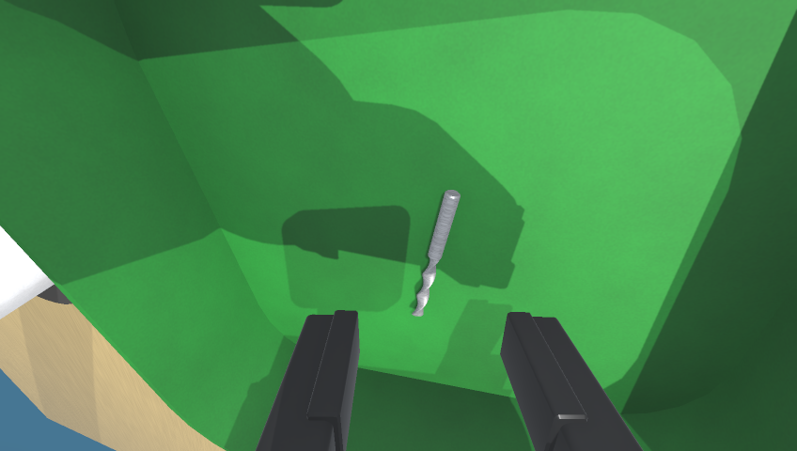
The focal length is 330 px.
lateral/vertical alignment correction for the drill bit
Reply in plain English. Aligning the claw with the drill bit in the tool frame takes 0.3 cm right and 1.6 cm up.
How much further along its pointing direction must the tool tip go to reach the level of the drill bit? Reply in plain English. Counting only the direction the gripper points, the drill bit is ahead of the jaw tips by 2.2 cm.
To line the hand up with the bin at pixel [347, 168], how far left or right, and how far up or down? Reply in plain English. In its own frame, the gripper should go toward the bin by 2.6 cm left and 3.9 cm up.
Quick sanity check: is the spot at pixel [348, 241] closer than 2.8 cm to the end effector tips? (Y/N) N
